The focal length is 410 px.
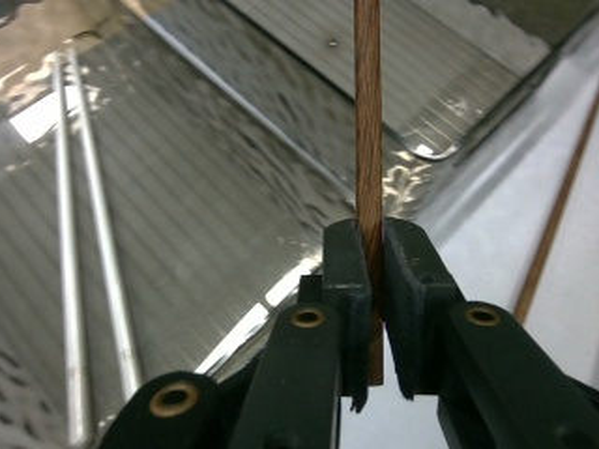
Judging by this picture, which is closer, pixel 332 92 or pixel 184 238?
pixel 332 92

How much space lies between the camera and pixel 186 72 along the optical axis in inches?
11.06

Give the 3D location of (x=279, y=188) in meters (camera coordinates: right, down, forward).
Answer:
(-0.011, -0.022, 0.244)

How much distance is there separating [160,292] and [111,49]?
0.180 metres

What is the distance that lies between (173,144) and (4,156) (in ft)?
0.330

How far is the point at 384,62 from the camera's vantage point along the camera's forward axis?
0.277 metres

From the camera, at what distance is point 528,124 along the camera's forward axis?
255 millimetres

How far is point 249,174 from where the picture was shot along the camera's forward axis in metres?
0.248

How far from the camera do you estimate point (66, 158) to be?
0.847 ft

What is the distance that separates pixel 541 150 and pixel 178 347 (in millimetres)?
245

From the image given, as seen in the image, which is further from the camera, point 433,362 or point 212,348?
point 212,348

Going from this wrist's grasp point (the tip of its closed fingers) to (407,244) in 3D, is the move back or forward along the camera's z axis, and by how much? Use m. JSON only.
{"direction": "back", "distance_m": 0.025}

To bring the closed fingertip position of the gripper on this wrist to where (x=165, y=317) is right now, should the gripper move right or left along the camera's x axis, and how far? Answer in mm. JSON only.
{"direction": "left", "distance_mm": 89}

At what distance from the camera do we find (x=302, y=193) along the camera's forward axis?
242mm

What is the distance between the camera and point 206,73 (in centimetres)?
28.0

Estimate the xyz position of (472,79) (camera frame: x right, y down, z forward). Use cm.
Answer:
(11.9, -10.0, 26.9)

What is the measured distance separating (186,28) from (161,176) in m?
0.099

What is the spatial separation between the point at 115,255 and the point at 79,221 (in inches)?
1.28

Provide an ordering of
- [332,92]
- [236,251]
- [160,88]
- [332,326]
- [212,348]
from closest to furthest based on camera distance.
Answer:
[332,326]
[332,92]
[212,348]
[236,251]
[160,88]

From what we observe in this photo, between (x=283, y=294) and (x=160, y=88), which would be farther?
(x=160, y=88)

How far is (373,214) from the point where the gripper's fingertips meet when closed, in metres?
0.022

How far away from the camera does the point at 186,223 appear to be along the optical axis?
23.7 cm

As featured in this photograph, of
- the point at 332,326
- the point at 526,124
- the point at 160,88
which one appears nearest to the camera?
the point at 332,326

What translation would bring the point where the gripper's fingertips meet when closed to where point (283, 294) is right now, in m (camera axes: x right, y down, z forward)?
(-0.028, 0.030, 0.106)

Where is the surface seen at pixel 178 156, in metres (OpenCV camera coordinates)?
(-0.073, -0.042, 0.255)

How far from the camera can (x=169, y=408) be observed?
0.056 meters

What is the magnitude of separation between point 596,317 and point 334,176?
165 millimetres
